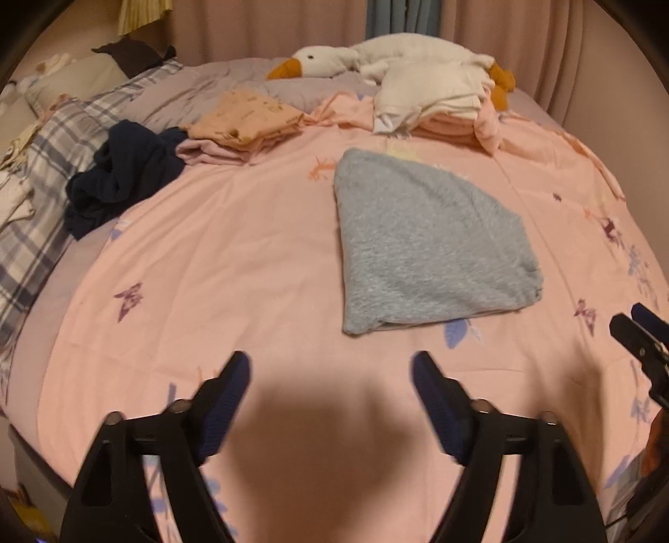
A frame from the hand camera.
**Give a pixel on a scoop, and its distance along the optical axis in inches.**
No scoop in view, so I can't say.

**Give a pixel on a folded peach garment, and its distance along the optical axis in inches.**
[247, 119], 15 inches

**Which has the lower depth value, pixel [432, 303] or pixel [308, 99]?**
Pixel [432, 303] sits closer.

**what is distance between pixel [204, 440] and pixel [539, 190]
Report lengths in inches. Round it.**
That's roughly 24 inches.

